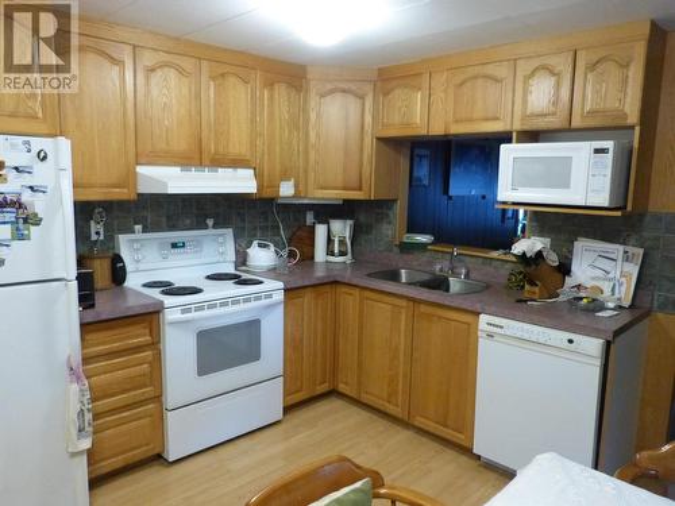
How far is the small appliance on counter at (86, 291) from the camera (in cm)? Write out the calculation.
Endpoints: (84, 268), (87, 308)
Real size ≈ 18.2 cm
Apparent size = sqrt((87 - 84)^2 + (308 - 268)^2) = 40 px
Focal length ≈ 520 px
Distance = focal length * real size / apparent size = 520 * 18.2 / 40 = 236.6 cm
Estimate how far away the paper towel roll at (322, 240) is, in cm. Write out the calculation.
Endpoints: (321, 223), (320, 262)
Real size ≈ 28.0 cm
Apparent size = sqrt((321 - 320)^2 + (262 - 223)^2) = 39 px
Distance = focal length * real size / apparent size = 520 * 28.0 / 39 = 373.3 cm
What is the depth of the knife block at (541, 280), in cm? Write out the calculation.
Endpoints: (526, 280), (564, 280)
Real size ≈ 20.6 cm
Apparent size = 564 - 526 = 38 px
Distance = focal length * real size / apparent size = 520 * 20.6 / 38 = 281.9 cm
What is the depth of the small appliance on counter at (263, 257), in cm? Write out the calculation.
Endpoints: (245, 256), (277, 256)
Real size ≈ 20.6 cm
Apparent size = 277 - 245 = 32 px
Distance = focal length * real size / apparent size = 520 * 20.6 / 32 = 334.8 cm
